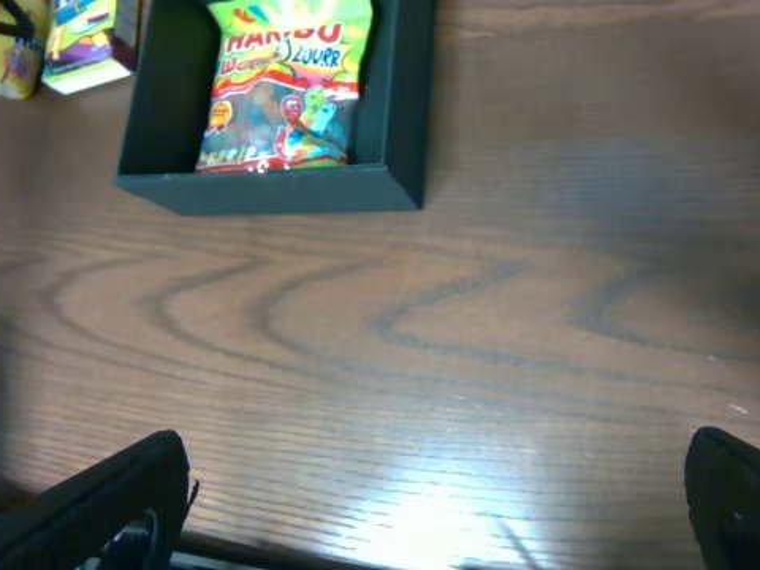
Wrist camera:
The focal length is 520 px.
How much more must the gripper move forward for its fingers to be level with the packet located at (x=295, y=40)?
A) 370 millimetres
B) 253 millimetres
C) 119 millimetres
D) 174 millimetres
A
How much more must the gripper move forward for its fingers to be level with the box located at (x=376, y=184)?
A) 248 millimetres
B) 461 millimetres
A
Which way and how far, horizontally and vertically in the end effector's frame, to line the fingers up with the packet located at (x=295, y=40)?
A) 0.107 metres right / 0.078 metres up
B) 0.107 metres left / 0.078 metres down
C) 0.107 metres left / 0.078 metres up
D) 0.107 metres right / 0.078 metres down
C
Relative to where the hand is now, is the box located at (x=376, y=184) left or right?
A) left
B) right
A
